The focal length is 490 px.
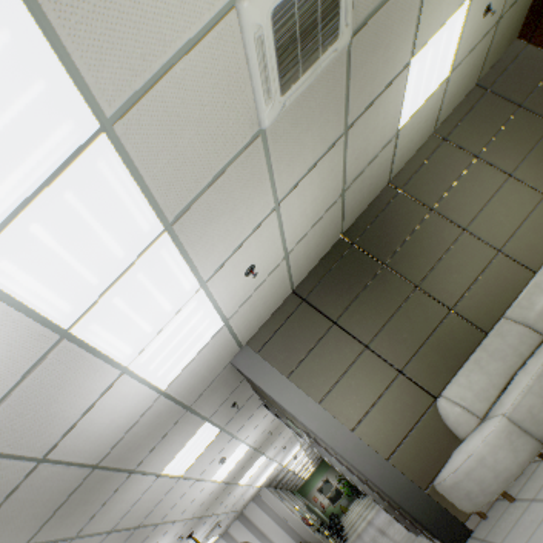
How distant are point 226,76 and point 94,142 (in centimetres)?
96

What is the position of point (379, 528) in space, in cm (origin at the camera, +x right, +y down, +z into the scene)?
(263, 631, 1142)

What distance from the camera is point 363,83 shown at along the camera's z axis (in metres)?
4.61

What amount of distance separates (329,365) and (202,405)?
175cm

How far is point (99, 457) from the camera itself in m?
4.68

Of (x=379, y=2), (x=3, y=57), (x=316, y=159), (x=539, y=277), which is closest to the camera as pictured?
(x=3, y=57)

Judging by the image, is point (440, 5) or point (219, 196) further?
point (440, 5)

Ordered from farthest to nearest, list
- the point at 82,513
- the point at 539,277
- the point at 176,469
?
the point at 176,469, the point at 539,277, the point at 82,513

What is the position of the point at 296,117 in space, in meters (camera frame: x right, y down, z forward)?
(0.18, -1.16, 4.01)

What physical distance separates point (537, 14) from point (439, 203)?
2965mm

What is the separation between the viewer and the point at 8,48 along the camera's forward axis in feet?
6.55

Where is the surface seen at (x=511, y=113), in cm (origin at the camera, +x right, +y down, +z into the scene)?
(326, -210, 718)

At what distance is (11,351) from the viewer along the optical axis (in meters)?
2.89

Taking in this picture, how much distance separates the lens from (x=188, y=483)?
8044mm

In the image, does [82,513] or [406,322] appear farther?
[406,322]

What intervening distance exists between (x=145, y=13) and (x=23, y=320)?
176cm

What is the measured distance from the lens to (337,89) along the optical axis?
430 centimetres

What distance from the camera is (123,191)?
293cm

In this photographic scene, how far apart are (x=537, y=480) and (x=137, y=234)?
4186mm

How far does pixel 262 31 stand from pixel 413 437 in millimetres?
4398

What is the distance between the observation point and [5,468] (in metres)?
3.50

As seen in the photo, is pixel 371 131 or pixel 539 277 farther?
pixel 539 277

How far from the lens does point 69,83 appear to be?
2287mm
